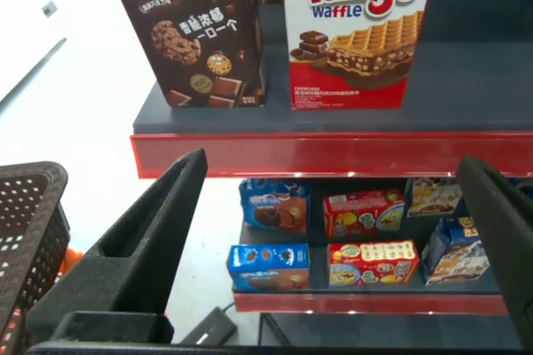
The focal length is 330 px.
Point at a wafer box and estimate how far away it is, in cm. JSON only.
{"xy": [352, 37], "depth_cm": 22.4}
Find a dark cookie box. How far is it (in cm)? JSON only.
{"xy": [199, 35], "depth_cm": 23.0}
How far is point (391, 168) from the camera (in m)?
0.280
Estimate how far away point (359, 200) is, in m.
0.568
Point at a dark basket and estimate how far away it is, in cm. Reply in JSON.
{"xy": [24, 280], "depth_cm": 27.1}
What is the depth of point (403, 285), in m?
0.558
